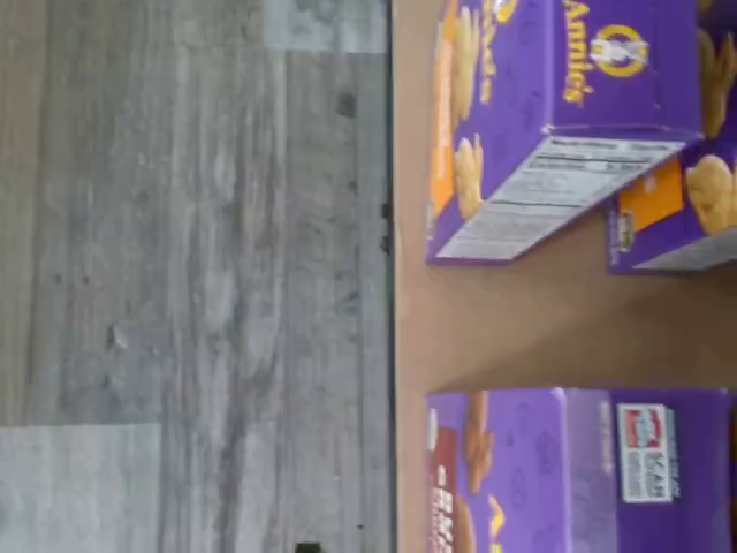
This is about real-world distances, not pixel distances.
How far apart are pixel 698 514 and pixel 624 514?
0.065 ft

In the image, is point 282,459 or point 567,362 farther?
point 282,459

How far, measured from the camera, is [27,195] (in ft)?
1.45

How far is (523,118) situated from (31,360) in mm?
344

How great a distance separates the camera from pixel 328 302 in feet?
1.48

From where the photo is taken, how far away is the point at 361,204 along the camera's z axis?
464 millimetres

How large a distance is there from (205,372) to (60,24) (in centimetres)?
25.0

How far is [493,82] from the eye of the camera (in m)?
0.25

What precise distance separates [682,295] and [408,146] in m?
0.18

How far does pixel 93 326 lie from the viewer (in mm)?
433

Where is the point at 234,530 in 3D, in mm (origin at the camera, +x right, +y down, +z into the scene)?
(-87, 146, 423)

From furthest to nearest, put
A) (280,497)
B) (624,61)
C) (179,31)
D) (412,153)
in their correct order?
(179,31), (280,497), (412,153), (624,61)

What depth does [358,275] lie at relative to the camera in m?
0.46

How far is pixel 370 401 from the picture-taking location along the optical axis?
0.45 metres

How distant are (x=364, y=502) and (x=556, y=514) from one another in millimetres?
267

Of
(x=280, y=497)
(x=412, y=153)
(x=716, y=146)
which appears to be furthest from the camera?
(x=280, y=497)

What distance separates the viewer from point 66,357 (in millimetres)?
428

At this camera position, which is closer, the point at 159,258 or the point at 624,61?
the point at 624,61

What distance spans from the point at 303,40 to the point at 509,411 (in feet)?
1.12

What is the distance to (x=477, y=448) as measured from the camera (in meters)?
0.26

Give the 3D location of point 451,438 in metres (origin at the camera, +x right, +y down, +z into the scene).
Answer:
(0.032, 0.065, 0.304)

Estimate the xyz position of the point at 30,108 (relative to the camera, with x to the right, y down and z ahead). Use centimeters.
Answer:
(-22.4, -11.6, 45.0)

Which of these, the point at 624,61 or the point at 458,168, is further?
the point at 458,168
